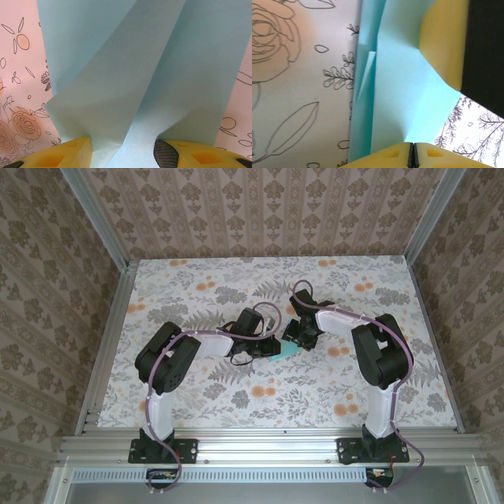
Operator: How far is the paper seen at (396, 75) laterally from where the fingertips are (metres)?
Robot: Left 0.008 m.
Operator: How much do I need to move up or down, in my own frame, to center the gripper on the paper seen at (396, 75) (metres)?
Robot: Up 0.027 m.
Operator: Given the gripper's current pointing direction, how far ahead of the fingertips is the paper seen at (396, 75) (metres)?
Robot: 0.018 m.
